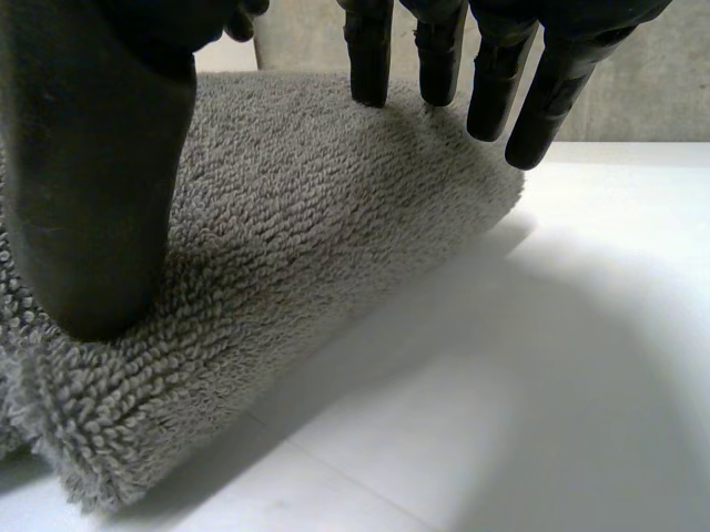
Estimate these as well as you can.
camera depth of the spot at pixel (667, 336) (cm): 18.3
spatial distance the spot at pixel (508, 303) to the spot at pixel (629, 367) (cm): 6.2
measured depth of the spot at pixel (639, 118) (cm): 48.9
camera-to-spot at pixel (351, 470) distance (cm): 14.8
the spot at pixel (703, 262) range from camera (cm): 23.1
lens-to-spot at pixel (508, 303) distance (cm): 22.1
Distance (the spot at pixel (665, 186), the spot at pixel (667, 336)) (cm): 21.1
